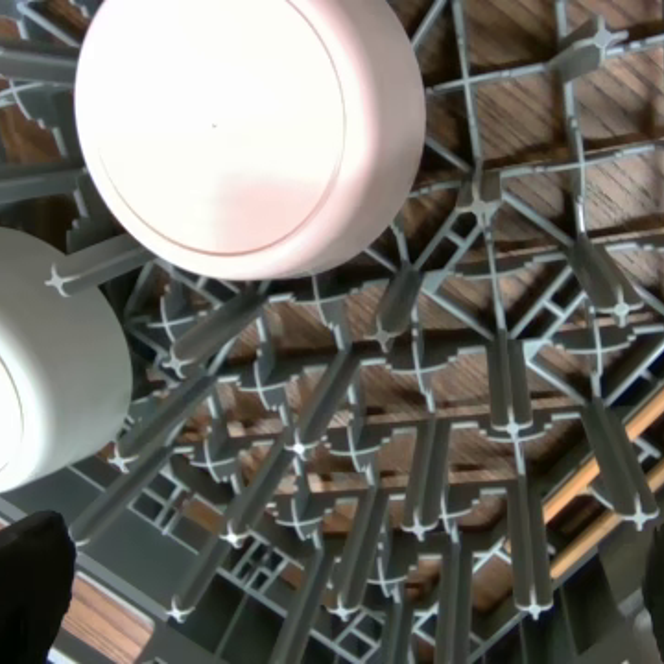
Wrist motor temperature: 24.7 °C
The rack near <508, 371> — how far ahead of the fingertips along the approach axis in meters? Round it. About 0.14 m along the axis.
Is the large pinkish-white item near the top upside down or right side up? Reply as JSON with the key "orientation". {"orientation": "upside down"}
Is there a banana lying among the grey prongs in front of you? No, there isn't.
Which way should the end effector shift to line up with the rack near <508, 371>, left or right? Looks like right.
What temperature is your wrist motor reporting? Your wrist motor is reporting 24.7 °C.
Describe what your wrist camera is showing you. You are looking closely at a grey plastic dish rack with many upright prongs and an open lattice base. Two smooth, pale, rounded items, which look like upturned cups or bowls, sit on the left side. A brown wood-patterned surface shows through the gaps, and dark gripper tips appear at the lower edges.
